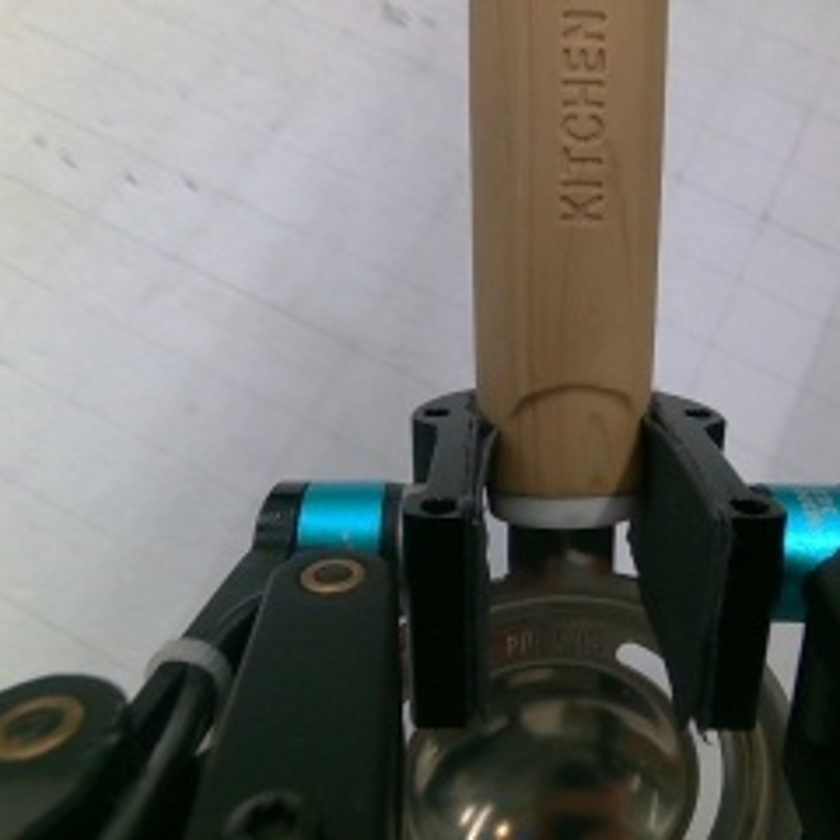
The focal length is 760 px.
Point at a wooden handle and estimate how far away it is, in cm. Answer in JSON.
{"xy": [565, 54], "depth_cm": 8.7}
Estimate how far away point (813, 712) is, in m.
0.070
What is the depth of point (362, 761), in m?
0.049
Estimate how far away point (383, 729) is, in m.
0.051
